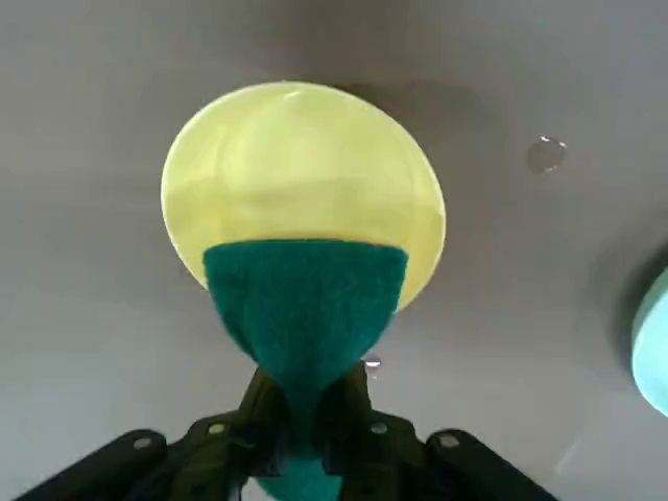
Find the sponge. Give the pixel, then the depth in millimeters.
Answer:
[304,297], 123 millimeters

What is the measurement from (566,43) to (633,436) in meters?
0.284

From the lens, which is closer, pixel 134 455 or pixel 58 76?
pixel 134 455

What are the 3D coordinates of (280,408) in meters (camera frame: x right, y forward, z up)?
(-0.016, 0.116, -0.044)

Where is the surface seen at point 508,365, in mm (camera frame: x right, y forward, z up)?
(113, 265, -73)

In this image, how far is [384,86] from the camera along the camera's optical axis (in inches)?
6.92

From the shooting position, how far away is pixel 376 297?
0.413ft

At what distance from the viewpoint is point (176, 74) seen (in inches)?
7.16

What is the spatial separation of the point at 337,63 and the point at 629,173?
0.470 feet

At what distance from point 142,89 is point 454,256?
0.582 ft

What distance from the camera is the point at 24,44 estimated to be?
18.1 centimetres

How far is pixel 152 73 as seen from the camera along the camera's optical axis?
0.183 meters

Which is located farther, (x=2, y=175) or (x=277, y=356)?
(x=2, y=175)

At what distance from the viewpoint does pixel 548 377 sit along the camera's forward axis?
10.50 inches

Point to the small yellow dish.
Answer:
(304,166)

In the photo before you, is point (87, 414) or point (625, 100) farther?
point (87, 414)

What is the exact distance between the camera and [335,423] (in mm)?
110

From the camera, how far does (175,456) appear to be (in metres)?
0.095

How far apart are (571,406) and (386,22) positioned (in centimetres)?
27.4
